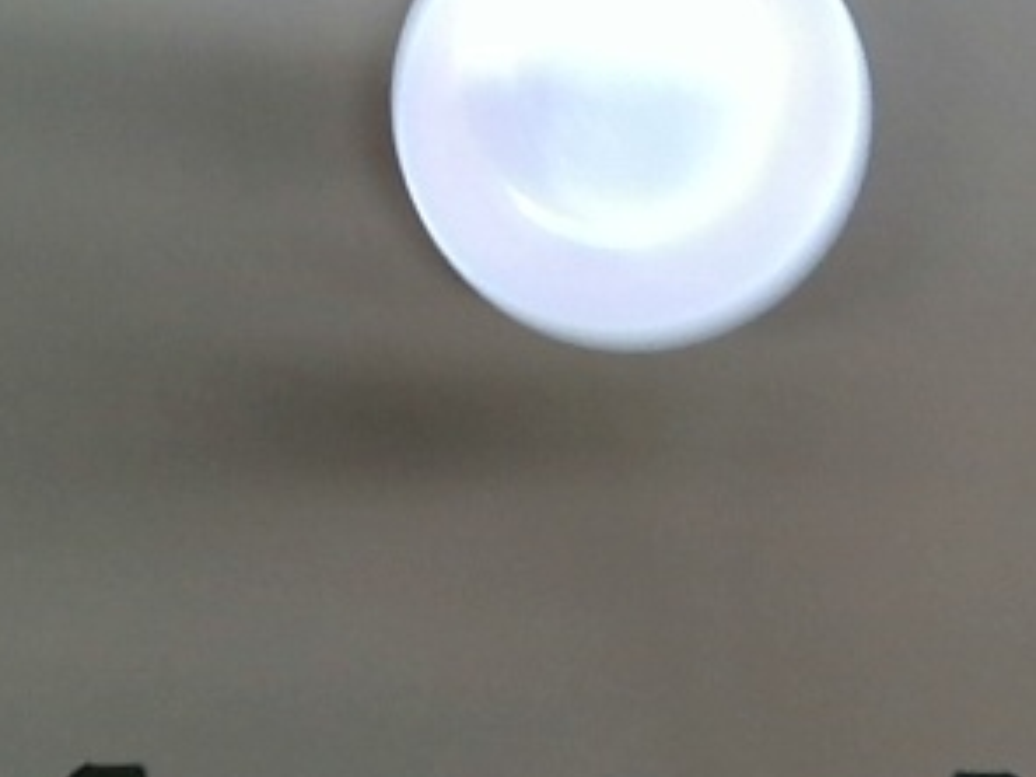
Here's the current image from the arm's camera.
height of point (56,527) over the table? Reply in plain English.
It's 0.000 meters up.
